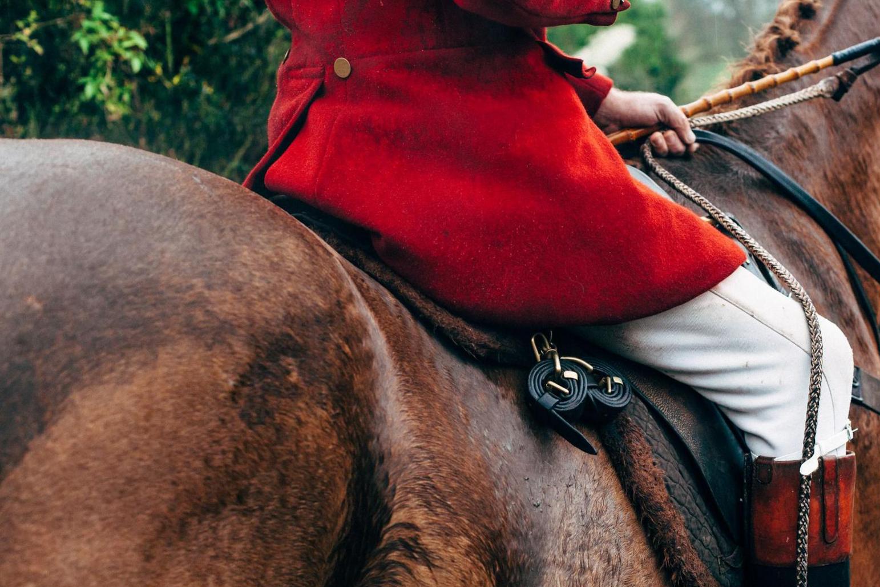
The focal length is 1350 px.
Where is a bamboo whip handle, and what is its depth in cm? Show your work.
Position in the image: (731, 95)
Edge pixels: (609, 139), (838, 53)
Size in pixels = √((838 - 609)² + (139 - 53)²) = 245 px
Real size ≈ 31.0 cm
Depth = focal length · real size / size in pixels = 1350 · 31.0 / 245 = 170.8 cm
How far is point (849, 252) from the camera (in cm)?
173.6
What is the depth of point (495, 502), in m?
1.175
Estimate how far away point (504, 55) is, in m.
1.269
